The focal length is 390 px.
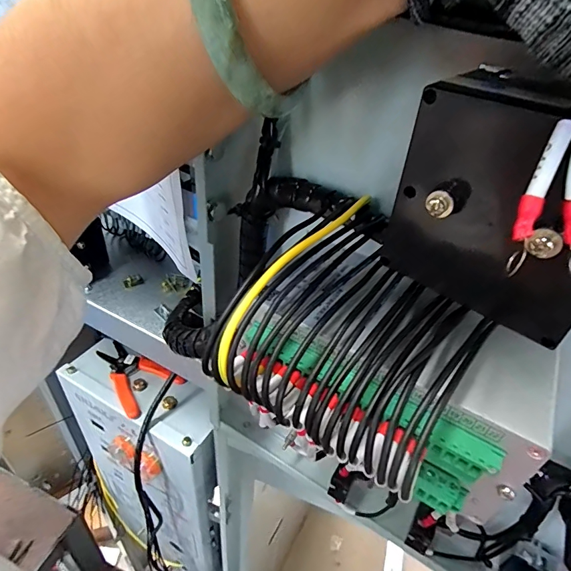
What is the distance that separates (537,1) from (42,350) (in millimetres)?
221

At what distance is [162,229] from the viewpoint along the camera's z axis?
318 mm

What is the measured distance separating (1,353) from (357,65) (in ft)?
0.67

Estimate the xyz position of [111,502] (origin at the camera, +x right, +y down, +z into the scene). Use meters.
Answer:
(-0.378, 0.471, 0.842)

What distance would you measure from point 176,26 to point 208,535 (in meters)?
0.82

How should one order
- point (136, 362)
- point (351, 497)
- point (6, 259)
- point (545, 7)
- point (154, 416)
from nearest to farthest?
1. point (545, 7)
2. point (6, 259)
3. point (351, 497)
4. point (154, 416)
5. point (136, 362)

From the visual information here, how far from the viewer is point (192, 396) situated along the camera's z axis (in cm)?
59.2

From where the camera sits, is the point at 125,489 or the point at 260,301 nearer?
the point at 260,301

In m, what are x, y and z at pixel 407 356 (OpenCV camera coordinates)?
(0.055, 0.032, 0.175)

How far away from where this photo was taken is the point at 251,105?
13.1 centimetres

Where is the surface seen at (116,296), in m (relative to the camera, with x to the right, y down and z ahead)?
(-0.221, 0.014, 0.507)

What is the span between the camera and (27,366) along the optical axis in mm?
179

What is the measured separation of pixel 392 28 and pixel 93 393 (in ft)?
2.00

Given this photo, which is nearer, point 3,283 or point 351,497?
point 3,283

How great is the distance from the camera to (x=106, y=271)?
54.1 centimetres

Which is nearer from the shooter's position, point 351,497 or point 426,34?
point 426,34

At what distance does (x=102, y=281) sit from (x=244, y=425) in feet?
0.92

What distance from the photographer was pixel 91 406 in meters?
0.61

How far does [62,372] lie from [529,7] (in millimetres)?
675

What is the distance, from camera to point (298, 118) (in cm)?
21.5

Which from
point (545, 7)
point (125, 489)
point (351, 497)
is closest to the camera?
point (545, 7)

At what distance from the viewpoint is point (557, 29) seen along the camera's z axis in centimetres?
8.9

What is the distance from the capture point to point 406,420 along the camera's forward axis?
163mm
